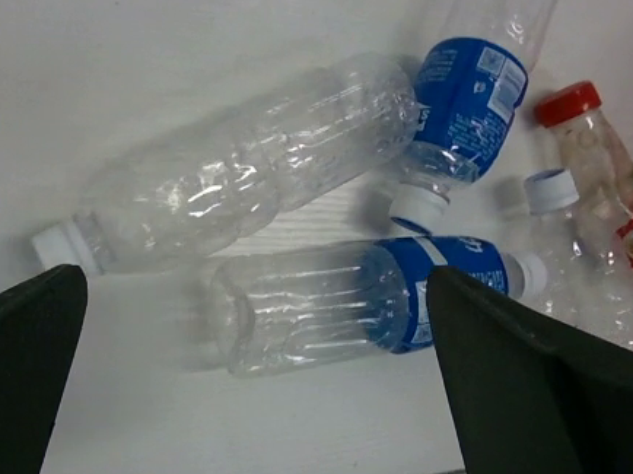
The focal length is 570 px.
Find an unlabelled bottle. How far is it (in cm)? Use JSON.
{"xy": [209, 184], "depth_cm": 32.5}
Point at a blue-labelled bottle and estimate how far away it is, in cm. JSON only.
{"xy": [339, 302], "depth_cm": 35.0}
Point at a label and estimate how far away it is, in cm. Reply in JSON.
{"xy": [471, 83], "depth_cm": 32.3}
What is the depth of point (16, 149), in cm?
29.1
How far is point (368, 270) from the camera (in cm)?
33.0
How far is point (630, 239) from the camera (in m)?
0.382
